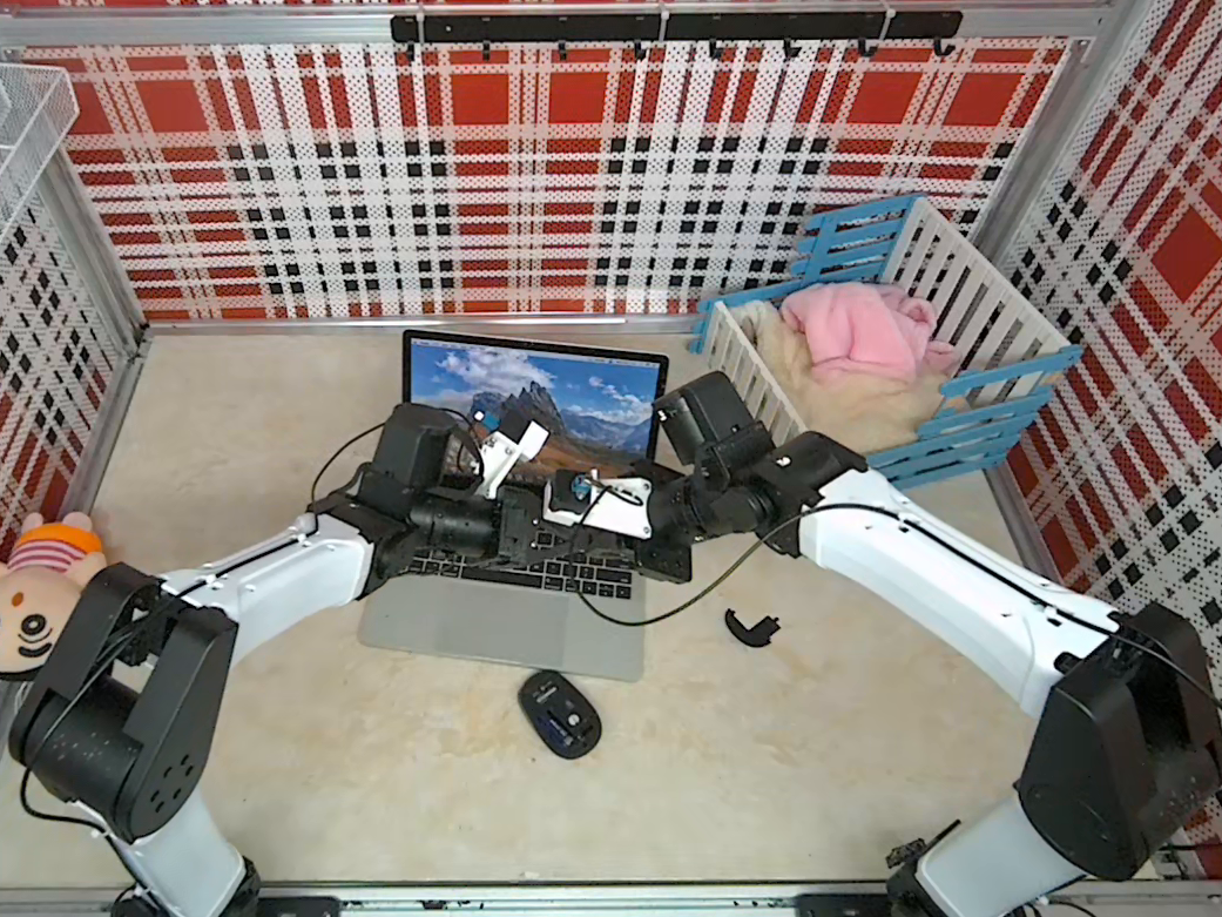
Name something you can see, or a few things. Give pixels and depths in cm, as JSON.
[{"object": "black wireless mouse", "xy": [562, 714], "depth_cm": 85.2}, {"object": "black mouse battery cover", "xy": [758, 634], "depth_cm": 93.7}, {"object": "pink cloth", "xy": [882, 330], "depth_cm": 102.6}, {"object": "white blue slatted crate", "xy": [884, 331], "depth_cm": 102.5}, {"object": "cream fluffy cloth", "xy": [873, 416], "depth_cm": 102.6}]
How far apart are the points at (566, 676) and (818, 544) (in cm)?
40.0
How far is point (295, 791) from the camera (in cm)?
83.9
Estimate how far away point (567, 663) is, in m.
0.91
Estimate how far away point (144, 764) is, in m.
0.46
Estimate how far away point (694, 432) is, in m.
0.68
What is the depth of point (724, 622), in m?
0.94
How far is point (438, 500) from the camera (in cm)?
76.6
